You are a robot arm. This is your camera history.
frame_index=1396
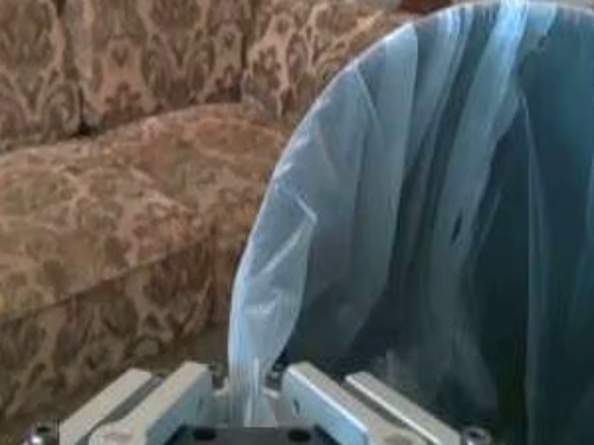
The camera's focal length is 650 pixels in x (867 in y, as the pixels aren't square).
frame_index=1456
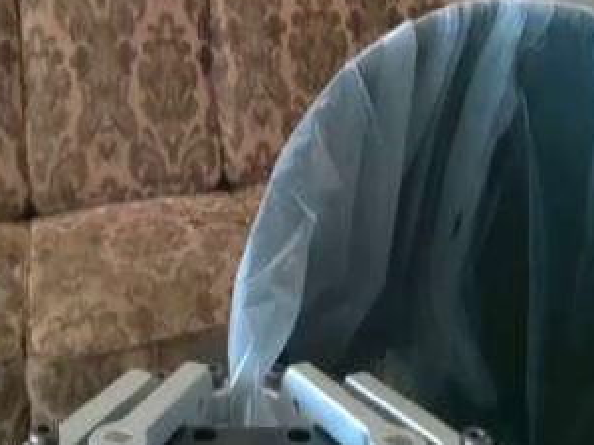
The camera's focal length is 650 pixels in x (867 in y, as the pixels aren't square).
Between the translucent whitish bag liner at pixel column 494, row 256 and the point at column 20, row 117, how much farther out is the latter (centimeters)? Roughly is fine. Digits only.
133
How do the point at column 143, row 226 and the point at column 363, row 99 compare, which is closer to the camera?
point at column 363, row 99
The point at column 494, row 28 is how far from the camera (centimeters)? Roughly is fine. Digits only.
26
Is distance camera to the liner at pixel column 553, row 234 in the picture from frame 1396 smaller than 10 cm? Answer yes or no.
no
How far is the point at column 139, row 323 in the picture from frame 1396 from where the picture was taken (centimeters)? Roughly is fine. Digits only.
120
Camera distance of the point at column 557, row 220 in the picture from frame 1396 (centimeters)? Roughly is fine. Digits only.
29
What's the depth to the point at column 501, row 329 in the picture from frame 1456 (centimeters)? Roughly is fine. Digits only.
29
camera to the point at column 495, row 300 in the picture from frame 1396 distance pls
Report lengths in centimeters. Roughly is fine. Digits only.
31
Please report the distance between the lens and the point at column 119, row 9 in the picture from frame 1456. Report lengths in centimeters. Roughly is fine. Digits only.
167
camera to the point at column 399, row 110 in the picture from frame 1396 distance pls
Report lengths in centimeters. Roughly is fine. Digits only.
27
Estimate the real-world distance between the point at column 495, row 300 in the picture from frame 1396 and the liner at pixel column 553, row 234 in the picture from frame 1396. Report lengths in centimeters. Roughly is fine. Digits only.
3
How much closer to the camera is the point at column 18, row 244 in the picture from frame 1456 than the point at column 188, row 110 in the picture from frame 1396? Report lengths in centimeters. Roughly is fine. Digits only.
34
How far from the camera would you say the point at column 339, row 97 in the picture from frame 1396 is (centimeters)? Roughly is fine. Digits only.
26
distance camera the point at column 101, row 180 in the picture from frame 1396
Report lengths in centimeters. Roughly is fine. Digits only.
139
